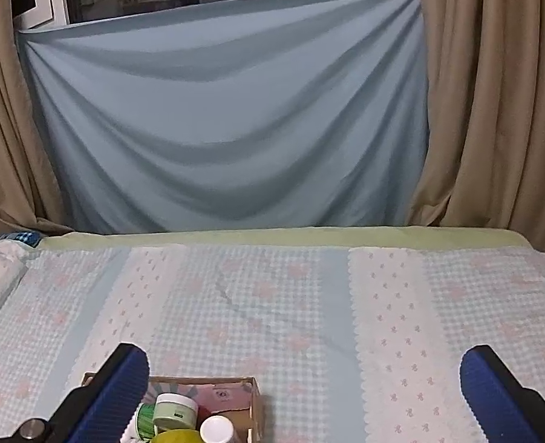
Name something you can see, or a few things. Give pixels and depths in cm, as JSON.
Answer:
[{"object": "bed", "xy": [422, 344], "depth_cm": 62.1}, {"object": "green-lidded jar", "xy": [175, 409], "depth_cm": 47.9}, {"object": "small cardboard box", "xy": [259, 426], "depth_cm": 47.4}, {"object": "white-capped bottle", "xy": [222, 438], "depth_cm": 43.1}]

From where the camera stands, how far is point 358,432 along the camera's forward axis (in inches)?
19.96

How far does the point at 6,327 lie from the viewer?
0.748 m

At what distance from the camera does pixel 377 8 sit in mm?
784

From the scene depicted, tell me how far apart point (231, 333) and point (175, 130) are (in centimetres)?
65.2

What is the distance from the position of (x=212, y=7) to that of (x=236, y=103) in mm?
283

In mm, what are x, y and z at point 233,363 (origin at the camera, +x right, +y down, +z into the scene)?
(-74, 261, 646)

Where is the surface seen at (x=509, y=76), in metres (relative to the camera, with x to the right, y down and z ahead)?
(0.498, -0.321, 0.630)

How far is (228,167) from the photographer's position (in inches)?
43.90

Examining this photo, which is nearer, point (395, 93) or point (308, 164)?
point (395, 93)

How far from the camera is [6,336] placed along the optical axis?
727 mm

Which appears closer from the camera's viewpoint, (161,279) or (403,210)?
(161,279)

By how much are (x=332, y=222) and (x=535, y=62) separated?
2.508 ft

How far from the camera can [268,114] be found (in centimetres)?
100.1

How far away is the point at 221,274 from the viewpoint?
0.845 m

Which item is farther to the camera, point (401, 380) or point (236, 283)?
point (236, 283)

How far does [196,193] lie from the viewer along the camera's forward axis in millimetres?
1185

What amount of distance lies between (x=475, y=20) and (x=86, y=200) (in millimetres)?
1348
